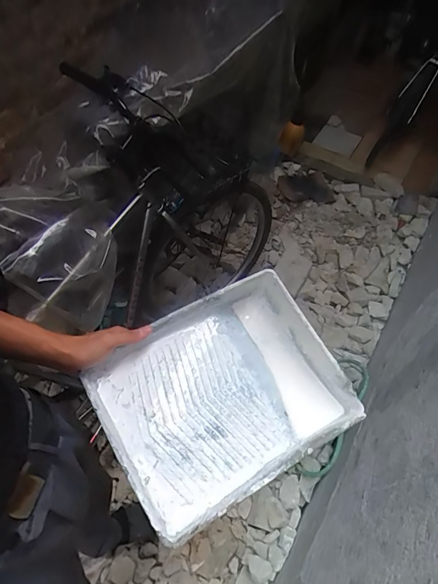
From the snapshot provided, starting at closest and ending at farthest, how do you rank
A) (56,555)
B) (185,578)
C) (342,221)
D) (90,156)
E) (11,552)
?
(11,552)
(56,555)
(90,156)
(185,578)
(342,221)

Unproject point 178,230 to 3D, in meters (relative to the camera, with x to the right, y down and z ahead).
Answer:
(-0.133, -0.201, 1.239)

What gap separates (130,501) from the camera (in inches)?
51.86

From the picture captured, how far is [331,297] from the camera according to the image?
6.098 feet

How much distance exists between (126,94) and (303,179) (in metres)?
1.553

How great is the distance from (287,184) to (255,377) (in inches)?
75.43

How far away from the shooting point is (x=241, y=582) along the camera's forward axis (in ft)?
3.915

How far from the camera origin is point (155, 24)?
1.299 metres

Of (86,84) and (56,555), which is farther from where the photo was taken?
(86,84)

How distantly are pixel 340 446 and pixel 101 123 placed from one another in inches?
48.14

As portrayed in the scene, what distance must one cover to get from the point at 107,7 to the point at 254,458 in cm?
145.5

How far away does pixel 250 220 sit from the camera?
7.017 feet

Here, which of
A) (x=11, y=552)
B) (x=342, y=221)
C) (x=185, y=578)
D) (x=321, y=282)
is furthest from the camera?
(x=342, y=221)

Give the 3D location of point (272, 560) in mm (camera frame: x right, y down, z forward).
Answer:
(170, 846, 1192)

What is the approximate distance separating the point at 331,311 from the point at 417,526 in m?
1.308

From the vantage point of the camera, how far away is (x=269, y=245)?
199.6 cm

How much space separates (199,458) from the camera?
53.9cm

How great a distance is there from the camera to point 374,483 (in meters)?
0.782

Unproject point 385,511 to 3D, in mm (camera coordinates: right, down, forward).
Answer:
(288, 380, 655)

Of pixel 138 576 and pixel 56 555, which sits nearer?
pixel 56 555

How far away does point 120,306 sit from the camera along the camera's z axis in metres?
1.072

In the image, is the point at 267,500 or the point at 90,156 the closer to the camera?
the point at 90,156

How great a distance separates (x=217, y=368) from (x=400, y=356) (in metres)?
0.717
